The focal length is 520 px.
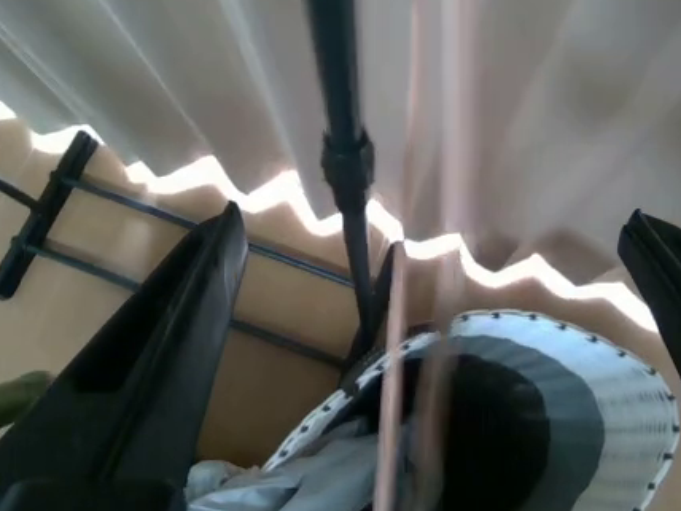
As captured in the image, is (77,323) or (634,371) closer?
(634,371)

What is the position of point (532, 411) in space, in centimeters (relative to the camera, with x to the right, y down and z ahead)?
(32.8, 26.7, 85.6)

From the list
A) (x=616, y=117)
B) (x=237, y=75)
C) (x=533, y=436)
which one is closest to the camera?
(x=616, y=117)

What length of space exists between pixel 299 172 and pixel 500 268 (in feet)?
1.519

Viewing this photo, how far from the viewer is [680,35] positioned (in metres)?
0.397

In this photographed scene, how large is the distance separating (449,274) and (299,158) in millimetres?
392

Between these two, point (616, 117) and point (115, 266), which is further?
point (115, 266)

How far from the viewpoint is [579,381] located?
2.369 ft

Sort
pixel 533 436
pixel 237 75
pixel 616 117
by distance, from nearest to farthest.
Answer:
pixel 616 117 < pixel 237 75 < pixel 533 436

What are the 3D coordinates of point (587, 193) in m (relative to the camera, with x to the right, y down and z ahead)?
(0.351, -0.088, 0.700)

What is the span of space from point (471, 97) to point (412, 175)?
24.9cm

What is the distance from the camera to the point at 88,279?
1091 mm

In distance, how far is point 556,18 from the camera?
0.418 metres

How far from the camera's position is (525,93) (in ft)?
1.733

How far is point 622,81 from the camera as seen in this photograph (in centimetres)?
46.9

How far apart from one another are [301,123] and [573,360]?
1.673 ft

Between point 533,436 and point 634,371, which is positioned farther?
point 533,436

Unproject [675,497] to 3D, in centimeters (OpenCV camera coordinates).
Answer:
(65.7, 47.7, 94.7)

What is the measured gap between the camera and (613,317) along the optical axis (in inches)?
40.57

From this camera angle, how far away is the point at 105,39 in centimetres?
66.6

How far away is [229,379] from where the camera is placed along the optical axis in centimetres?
103.1

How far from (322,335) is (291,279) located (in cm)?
12.7

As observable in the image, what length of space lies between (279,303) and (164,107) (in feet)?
1.379
